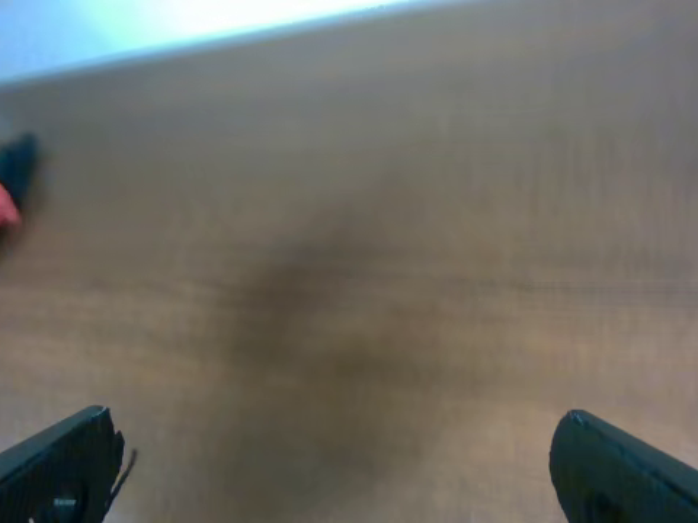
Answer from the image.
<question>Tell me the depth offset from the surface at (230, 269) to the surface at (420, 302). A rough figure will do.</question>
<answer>roughly -3 inches</answer>
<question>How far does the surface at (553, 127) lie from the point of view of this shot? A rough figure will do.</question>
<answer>roughly 14 inches</answer>
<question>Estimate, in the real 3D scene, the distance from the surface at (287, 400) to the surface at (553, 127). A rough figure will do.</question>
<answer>roughly 11 inches</answer>
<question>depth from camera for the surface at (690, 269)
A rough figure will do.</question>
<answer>roughly 11 inches</answer>
